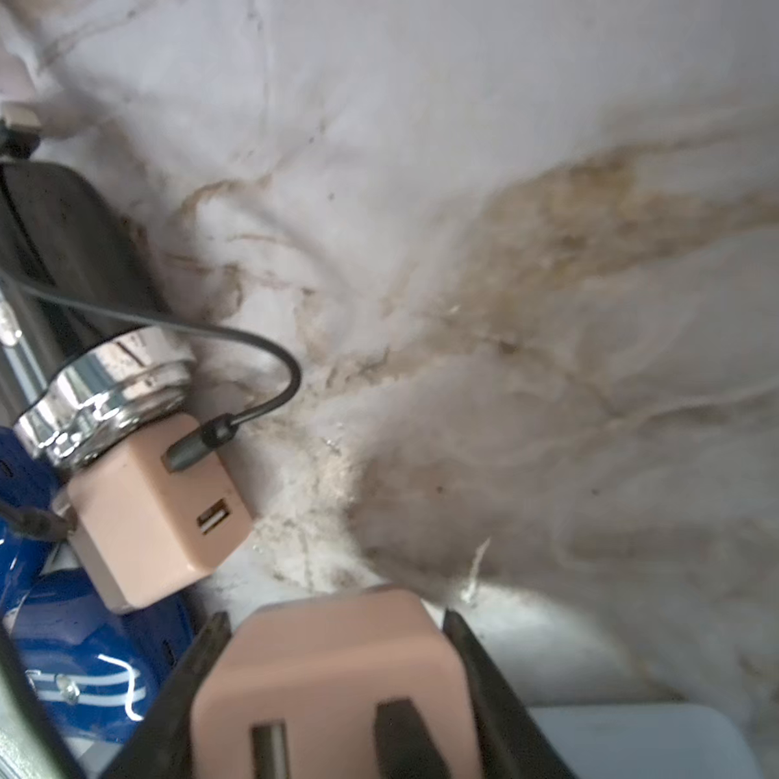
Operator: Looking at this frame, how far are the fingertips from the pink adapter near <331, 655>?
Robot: About 35 millimetres
